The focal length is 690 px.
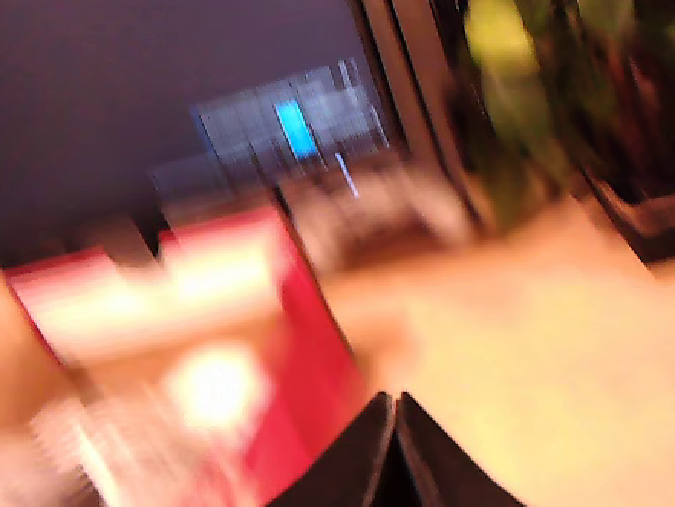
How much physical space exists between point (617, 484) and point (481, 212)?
0.28 metres

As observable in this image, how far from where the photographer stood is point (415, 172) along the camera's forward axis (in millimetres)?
568

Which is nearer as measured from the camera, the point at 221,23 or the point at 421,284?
the point at 221,23

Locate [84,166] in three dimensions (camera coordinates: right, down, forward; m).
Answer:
(-0.178, -0.062, 0.509)

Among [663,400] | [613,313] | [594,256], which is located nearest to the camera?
[663,400]

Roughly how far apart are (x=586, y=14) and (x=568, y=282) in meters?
0.17

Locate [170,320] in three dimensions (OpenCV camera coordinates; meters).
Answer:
(-0.100, 0.041, 0.426)

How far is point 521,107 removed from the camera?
40.7 centimetres

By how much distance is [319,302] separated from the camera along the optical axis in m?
0.43

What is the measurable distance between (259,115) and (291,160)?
35mm

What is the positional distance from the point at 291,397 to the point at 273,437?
0.100ft

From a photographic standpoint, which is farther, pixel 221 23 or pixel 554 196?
pixel 554 196

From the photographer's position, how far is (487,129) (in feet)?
1.63

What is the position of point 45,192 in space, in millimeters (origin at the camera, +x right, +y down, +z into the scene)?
(-213, -45, 526)

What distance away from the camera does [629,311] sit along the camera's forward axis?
39.2 centimetres

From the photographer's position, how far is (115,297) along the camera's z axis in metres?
0.43

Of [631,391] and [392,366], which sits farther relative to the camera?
[392,366]

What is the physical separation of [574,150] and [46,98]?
356mm

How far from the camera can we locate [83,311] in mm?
432

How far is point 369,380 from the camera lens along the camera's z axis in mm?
435

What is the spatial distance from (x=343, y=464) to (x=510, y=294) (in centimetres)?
37.6

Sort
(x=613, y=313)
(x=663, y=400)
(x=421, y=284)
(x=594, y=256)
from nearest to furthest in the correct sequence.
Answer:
1. (x=663, y=400)
2. (x=613, y=313)
3. (x=594, y=256)
4. (x=421, y=284)

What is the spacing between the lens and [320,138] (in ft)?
1.49
